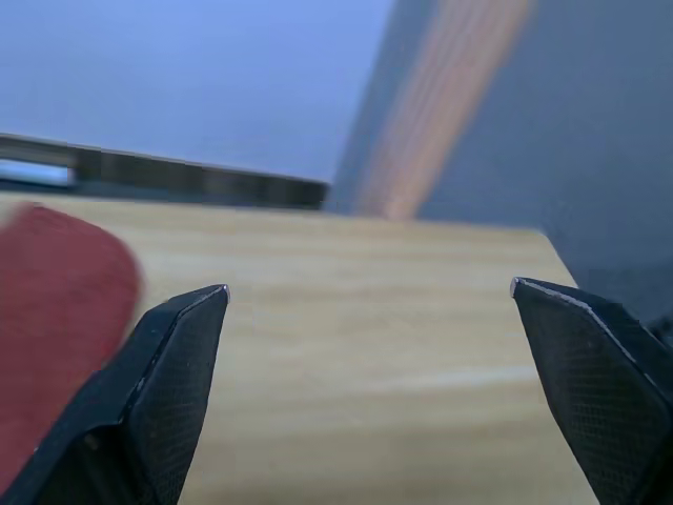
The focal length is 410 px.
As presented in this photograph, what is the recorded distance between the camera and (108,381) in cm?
6.2

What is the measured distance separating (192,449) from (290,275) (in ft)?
0.38

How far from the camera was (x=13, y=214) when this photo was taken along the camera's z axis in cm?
18.1

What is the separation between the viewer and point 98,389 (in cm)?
6.1

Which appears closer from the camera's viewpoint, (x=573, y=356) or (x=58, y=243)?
(x=573, y=356)

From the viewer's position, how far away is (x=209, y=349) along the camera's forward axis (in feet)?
0.30

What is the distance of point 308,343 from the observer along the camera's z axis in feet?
0.56

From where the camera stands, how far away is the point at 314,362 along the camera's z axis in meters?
0.17

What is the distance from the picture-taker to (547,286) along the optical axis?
0.292ft

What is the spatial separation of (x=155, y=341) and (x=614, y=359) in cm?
7.6

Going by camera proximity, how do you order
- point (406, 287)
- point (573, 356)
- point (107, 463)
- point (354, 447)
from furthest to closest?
point (406, 287)
point (354, 447)
point (573, 356)
point (107, 463)

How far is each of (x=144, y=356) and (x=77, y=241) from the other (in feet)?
0.46

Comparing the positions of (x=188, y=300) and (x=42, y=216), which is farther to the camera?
(x=42, y=216)

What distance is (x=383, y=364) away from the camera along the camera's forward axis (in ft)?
0.57

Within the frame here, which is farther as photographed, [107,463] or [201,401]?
[201,401]

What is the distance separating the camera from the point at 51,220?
0.600 feet

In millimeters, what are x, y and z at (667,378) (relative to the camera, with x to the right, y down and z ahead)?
(49, 19, 60)

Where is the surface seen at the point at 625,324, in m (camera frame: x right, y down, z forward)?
(0.050, 0.013, 0.070)

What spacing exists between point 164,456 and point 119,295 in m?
0.12

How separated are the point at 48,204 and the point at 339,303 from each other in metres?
0.14

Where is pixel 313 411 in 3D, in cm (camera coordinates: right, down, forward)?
(-0.9, 6.0, 15.2)

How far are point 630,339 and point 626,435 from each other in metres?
0.01

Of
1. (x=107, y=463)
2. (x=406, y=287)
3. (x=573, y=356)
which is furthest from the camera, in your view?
(x=406, y=287)
